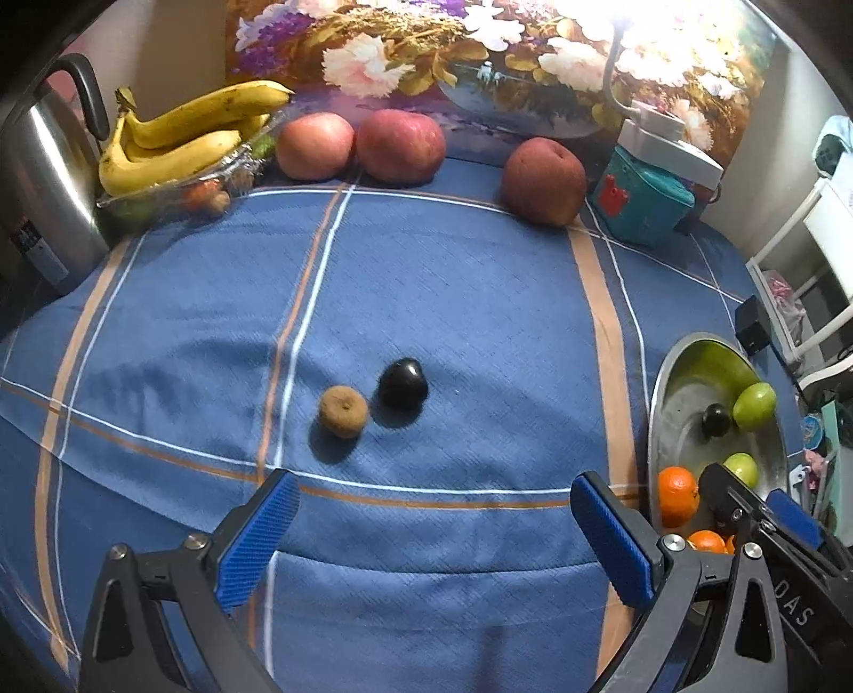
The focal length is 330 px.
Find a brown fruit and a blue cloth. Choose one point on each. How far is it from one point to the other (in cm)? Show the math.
Brown fruit: at (341, 412), depth: about 15.2 cm
Blue cloth: at (433, 561), depth: about 14.6 cm
Gap across the image: about 8.8 cm
Depth gap = 15.2 - 14.6 = 0.6 cm
Straight-line distance = sqrt(gap across the image^2 + depth gap^2) = sqrt(8.8^2 + 0.6^2) = 8.8 cm
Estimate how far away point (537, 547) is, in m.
0.15
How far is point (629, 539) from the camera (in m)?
0.07
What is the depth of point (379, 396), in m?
0.18
